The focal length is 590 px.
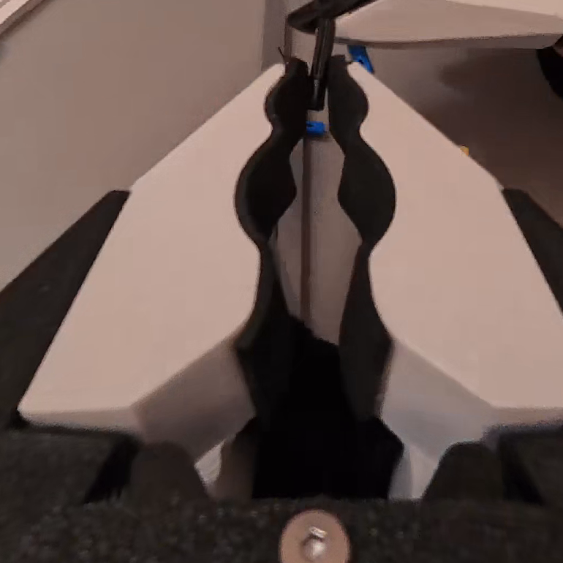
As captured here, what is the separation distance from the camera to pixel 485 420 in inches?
2.67

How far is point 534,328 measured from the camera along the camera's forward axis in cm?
7.5

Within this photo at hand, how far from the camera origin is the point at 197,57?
0.214 metres

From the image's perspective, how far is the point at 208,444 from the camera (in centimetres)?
7.8

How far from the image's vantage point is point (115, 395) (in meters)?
0.072

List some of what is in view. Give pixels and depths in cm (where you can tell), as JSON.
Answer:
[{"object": "small black pin", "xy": [319, 65]}, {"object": "grey worktop", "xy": [93, 92], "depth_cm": 20.3}]
